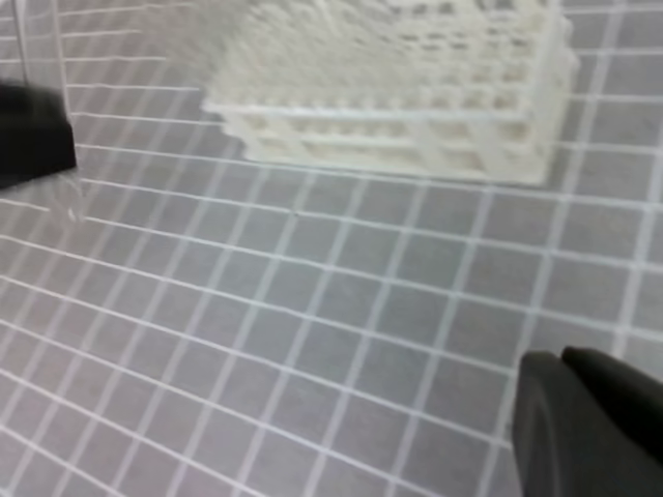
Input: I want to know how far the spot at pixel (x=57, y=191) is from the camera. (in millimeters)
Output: 598 mm
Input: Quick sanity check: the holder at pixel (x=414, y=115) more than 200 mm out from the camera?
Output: Yes
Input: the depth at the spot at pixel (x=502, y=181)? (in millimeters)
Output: 403 mm
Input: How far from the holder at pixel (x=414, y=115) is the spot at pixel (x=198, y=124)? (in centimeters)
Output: 24.7 cm
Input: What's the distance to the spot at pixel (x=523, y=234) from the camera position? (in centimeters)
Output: 38.1 cm
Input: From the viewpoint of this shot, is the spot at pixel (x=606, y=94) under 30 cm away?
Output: No
